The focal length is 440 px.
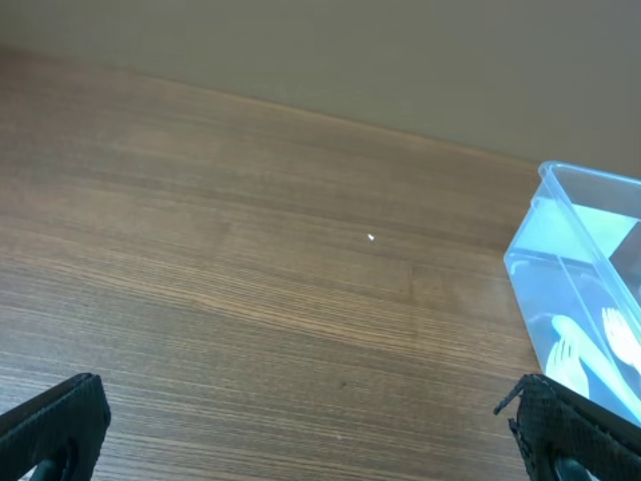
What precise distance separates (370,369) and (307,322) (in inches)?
2.16

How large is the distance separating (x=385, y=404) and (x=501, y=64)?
18.10 inches

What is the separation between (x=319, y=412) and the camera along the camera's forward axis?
10.23 inches

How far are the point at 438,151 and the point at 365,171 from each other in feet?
0.45

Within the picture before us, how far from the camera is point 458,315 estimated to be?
346 millimetres

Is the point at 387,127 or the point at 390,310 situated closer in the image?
the point at 390,310

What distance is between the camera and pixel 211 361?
0.27m

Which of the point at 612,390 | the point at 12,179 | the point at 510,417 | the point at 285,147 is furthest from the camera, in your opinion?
the point at 285,147

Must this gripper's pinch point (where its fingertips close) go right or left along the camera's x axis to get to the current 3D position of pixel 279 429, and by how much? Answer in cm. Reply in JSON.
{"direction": "left", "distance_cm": 2.1}

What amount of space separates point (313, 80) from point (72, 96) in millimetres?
299

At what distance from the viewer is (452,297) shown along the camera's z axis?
36.1cm

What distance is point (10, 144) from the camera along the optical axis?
413 mm

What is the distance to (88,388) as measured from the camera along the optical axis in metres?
0.09

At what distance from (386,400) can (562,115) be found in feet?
1.59

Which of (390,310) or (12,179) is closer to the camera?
(390,310)

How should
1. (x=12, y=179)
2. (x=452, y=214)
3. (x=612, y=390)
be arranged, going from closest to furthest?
(x=612, y=390)
(x=12, y=179)
(x=452, y=214)

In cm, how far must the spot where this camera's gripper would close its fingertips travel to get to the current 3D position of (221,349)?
20.0

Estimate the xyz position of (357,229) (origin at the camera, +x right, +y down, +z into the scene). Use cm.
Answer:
(3.4, -1.1, 41.1)

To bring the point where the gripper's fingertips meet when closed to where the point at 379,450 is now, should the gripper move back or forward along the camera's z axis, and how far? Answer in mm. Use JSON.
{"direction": "forward", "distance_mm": 154}

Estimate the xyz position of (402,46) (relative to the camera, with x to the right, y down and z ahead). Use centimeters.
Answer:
(10.2, -24.3, 54.2)

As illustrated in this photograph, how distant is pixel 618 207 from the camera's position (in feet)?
1.25

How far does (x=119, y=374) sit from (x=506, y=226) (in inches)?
15.44

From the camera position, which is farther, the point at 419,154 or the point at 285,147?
the point at 419,154

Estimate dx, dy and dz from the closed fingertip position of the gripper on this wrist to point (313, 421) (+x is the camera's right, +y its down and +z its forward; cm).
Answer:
(-0.2, 7.3, 15.9)

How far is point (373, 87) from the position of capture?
578mm

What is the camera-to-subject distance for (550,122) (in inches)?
22.85

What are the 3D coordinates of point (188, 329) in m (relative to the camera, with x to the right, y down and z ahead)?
(-0.088, 0.060, 0.288)
